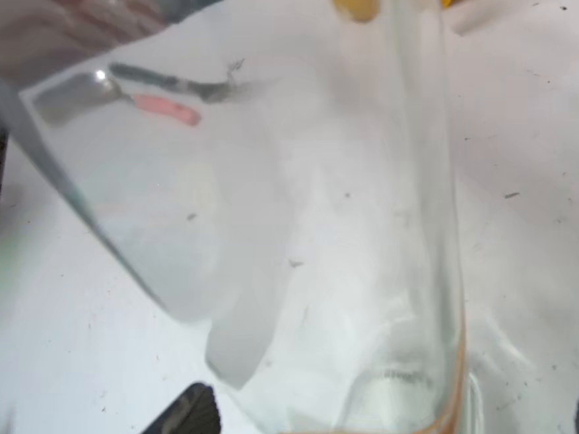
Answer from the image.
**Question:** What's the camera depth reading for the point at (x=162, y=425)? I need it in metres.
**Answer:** 0.092 meters.

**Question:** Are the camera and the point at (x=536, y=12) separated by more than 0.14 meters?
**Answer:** Yep.

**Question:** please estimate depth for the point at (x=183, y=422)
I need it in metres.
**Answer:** 0.094 meters.

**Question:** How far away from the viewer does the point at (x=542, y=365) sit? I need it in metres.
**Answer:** 0.175 meters.

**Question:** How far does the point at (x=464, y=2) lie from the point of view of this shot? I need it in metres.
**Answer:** 0.357 meters.

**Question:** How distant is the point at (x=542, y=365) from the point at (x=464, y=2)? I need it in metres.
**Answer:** 0.303 meters.

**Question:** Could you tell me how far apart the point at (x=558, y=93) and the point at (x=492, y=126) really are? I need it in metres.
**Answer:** 0.052 meters.

